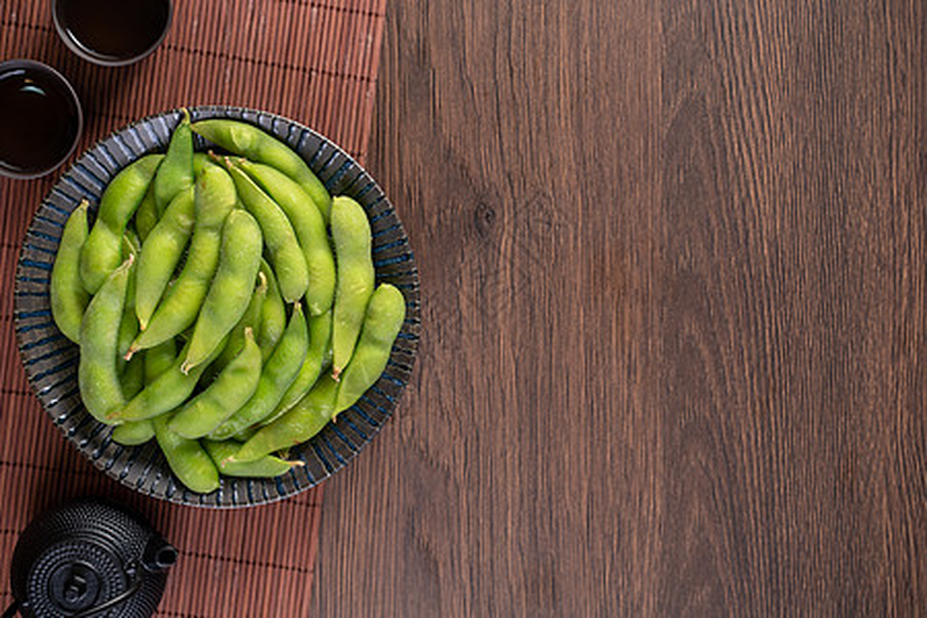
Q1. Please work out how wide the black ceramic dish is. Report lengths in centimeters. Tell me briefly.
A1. 16.2 cm, roughly.

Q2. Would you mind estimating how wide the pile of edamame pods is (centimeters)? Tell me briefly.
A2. Around 14.5 cm, I'd say.

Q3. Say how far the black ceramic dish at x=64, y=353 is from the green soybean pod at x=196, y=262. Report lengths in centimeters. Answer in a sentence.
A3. The distance is about 7.1 cm.

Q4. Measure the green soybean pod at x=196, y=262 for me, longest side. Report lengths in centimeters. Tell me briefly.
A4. 7.1 cm, roughly.

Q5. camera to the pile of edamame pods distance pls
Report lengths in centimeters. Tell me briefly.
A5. About 56.1 cm.

